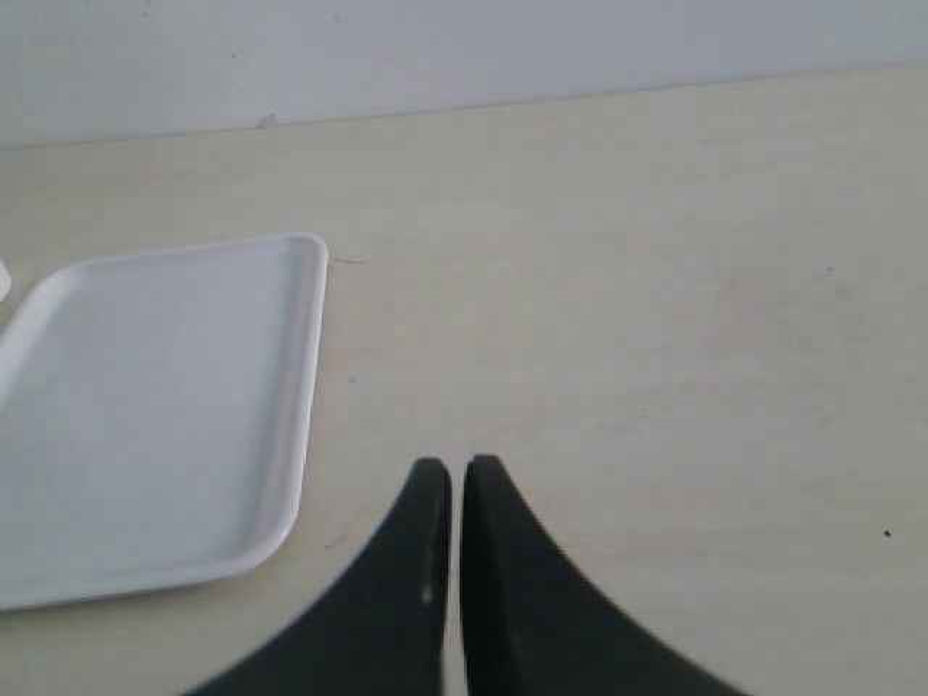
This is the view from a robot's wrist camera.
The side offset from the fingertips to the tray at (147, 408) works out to 16.6 cm left.
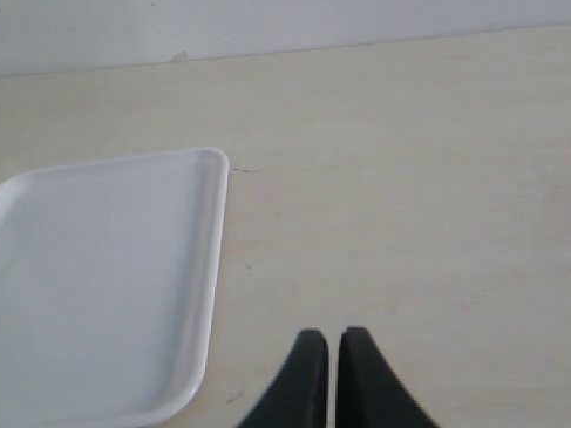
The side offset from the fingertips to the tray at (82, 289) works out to 16.5 cm left.
